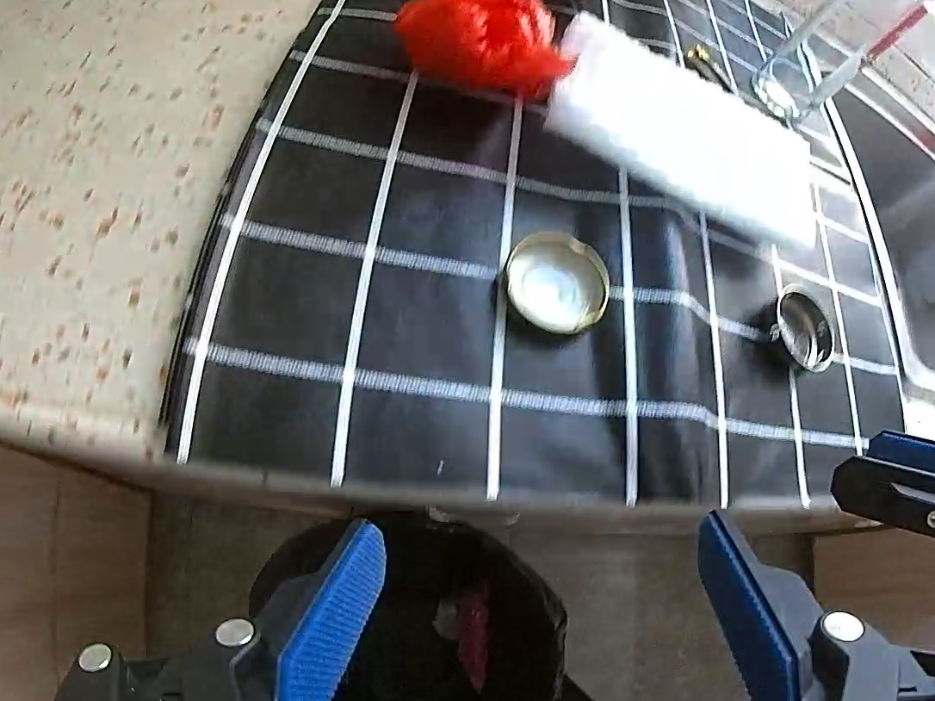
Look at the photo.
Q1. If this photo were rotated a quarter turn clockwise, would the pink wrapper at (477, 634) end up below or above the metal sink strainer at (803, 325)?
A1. above

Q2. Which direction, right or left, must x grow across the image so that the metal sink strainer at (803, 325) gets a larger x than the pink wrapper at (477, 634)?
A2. right

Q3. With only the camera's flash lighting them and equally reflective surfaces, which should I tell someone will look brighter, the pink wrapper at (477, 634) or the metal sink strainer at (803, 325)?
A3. the metal sink strainer

